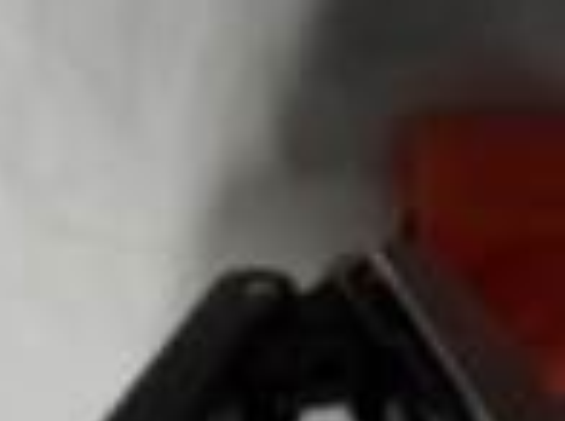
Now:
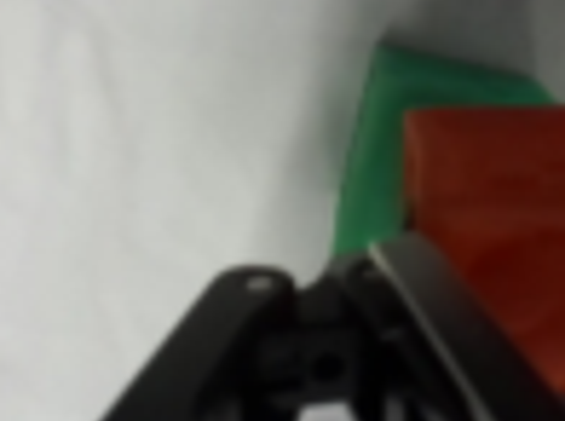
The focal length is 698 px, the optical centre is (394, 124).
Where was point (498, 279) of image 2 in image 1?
moved
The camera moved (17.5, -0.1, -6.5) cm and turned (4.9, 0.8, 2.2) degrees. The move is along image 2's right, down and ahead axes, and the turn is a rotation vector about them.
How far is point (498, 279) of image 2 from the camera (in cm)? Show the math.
Same point in image 1: it moved, so can't triangulate
Estimated depth ≈ 12.0 cm
